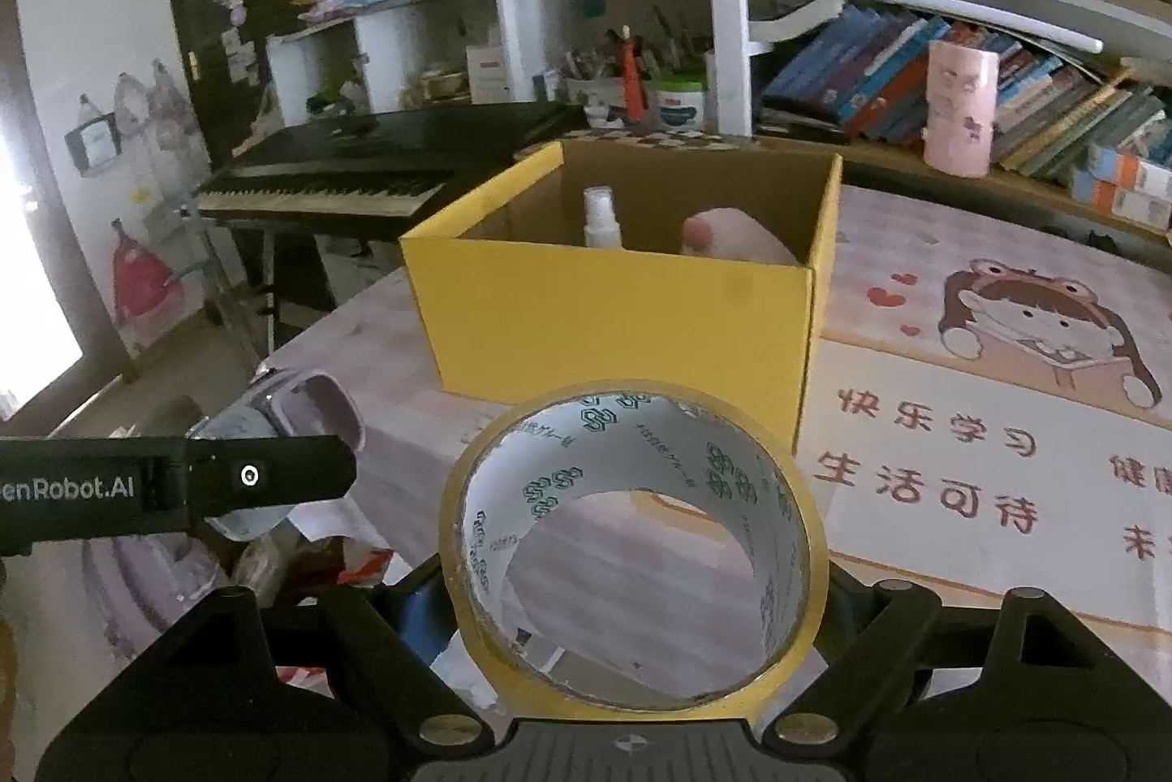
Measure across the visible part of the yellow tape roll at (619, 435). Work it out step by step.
Real size ≈ 7.2 cm
Opposite edges: (442, 552), (826, 549)
Size in pixels = sqrt((826 - 442)^2 + (552 - 549)^2) = 384 px
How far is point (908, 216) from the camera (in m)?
0.60
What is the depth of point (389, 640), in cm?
7.4
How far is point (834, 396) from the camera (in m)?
0.37
